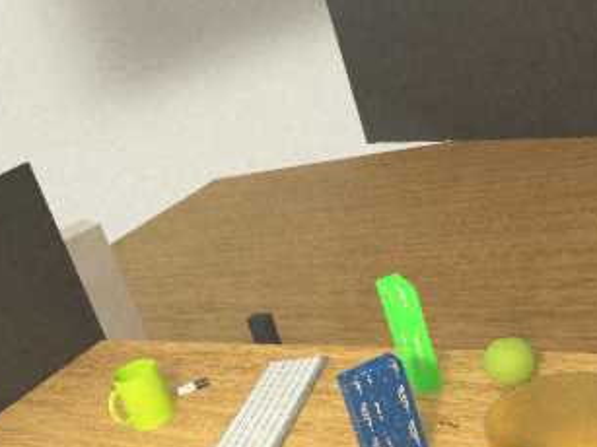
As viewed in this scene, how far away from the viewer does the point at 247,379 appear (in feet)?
5.49

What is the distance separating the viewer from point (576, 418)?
115.5cm

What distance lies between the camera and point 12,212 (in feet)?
6.50

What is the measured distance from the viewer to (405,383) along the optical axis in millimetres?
1205

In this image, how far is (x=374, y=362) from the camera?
121.3cm

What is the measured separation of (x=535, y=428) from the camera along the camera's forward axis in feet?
3.81

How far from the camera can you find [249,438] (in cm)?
141.4

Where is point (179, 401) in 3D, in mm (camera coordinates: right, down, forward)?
(-244, 366, 1673)

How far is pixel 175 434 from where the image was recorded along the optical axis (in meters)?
1.54

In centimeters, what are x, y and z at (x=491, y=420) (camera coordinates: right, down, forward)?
(25.3, 26.1, 110.5)
